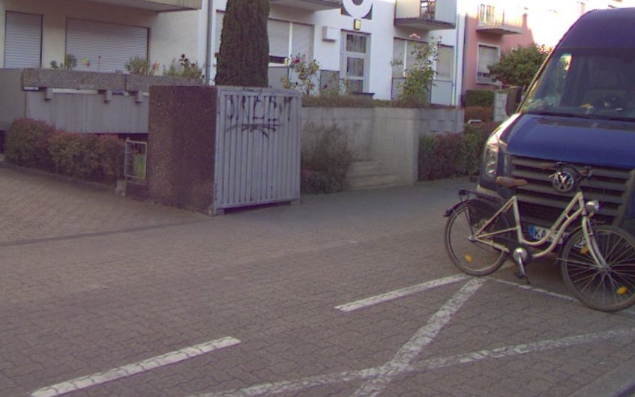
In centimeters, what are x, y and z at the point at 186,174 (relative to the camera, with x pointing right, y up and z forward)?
(-168, 28, 953)

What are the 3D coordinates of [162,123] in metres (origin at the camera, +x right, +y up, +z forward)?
(-2.06, 0.95, 9.76)

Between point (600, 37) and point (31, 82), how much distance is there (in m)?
9.47

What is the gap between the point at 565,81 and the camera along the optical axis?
8855 millimetres

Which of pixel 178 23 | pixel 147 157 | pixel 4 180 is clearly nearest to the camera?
pixel 147 157

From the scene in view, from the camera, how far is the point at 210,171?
9.28 m

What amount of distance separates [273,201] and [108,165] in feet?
8.09

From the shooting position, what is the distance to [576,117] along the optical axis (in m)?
7.50

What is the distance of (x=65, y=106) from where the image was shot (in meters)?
13.8

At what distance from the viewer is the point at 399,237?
8.38 meters

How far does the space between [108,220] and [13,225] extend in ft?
3.57

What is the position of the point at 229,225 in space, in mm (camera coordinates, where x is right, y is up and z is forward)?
(-980, -304, 8370)

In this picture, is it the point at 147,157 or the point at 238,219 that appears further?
the point at 147,157

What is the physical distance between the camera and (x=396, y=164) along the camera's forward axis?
40.7ft

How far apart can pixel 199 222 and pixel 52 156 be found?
4356 millimetres

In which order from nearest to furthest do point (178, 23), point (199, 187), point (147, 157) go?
point (199, 187) < point (147, 157) < point (178, 23)

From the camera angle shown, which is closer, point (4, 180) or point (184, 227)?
point (184, 227)

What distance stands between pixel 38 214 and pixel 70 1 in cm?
849

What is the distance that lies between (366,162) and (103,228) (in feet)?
16.4

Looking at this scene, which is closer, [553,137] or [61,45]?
[553,137]

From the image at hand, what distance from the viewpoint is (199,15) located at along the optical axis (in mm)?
18412

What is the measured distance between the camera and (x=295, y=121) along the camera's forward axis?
34.0 ft

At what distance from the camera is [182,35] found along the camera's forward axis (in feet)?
59.2
